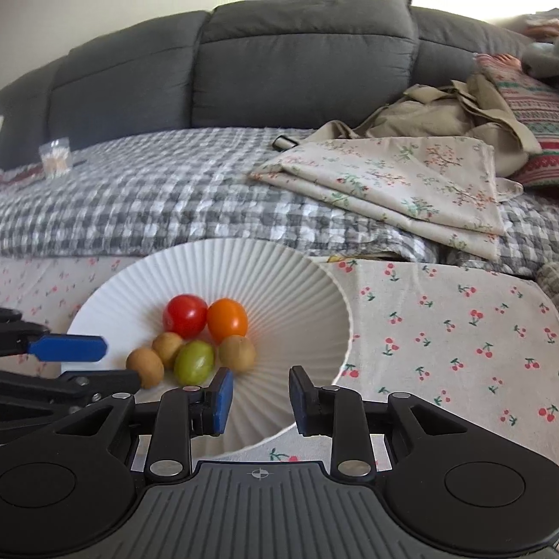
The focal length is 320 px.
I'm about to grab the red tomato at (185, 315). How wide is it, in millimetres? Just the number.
33
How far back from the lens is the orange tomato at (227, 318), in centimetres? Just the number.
24
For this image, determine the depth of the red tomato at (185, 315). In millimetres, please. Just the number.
236
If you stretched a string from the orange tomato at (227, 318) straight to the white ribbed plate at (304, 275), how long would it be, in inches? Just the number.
3
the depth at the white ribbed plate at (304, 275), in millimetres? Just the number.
256
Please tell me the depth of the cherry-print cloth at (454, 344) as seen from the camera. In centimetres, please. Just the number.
22
